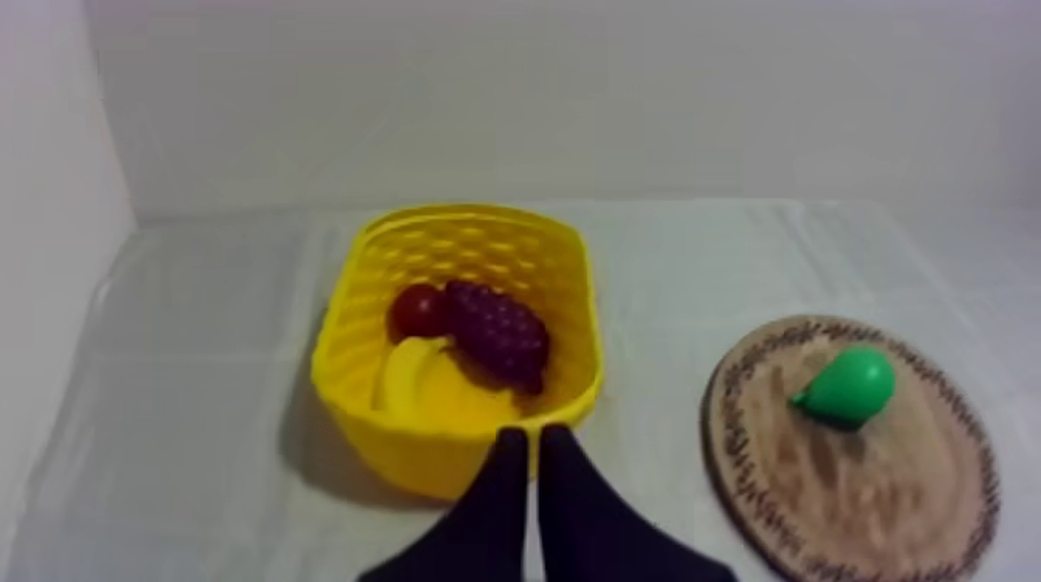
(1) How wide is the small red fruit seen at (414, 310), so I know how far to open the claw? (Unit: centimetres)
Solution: 4.7
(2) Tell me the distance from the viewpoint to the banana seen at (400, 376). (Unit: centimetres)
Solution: 46.7
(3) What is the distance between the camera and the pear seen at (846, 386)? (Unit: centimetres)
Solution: 46.2
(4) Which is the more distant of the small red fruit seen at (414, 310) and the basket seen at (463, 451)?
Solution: small red fruit
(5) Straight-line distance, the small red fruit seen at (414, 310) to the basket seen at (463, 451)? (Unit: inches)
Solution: 7.3
